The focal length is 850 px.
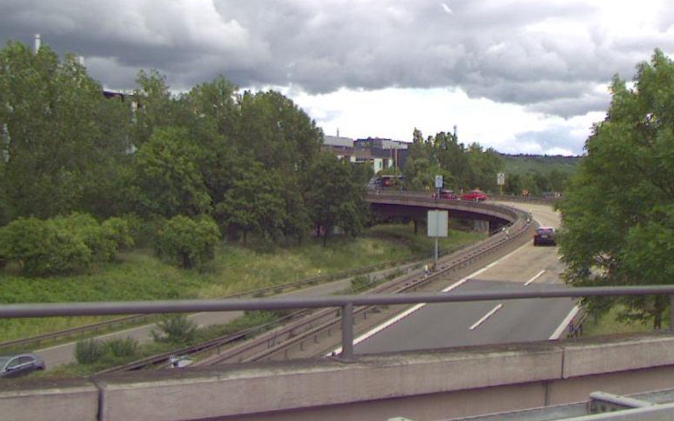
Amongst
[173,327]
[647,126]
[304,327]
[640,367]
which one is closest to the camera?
[640,367]

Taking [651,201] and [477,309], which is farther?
[477,309]

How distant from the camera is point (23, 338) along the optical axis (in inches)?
1952

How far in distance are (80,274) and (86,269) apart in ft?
5.02

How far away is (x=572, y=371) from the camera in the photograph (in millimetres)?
5712

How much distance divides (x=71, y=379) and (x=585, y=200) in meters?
25.8

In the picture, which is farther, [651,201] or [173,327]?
[173,327]

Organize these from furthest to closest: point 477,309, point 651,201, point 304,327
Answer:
point 477,309 → point 304,327 → point 651,201

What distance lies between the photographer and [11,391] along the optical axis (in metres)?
34.2

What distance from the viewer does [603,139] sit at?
19.7 metres

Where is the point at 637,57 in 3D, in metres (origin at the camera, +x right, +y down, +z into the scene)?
(7.26, -3.55, 20.94)

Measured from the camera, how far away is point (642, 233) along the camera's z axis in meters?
18.6

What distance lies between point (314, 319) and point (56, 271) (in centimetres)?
3981

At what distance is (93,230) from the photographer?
73.1 meters

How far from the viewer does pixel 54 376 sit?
36279 mm

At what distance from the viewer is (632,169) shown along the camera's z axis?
20326 mm

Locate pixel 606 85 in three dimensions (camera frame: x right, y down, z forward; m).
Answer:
(6.52, -2.92, 20.90)

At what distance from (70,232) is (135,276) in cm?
635

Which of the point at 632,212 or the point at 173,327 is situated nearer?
the point at 632,212

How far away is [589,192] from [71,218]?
208ft

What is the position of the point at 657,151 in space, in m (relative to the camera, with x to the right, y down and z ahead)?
(7.25, -1.28, 19.51)

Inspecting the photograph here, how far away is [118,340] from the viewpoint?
41319 millimetres

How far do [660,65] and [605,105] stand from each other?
170cm
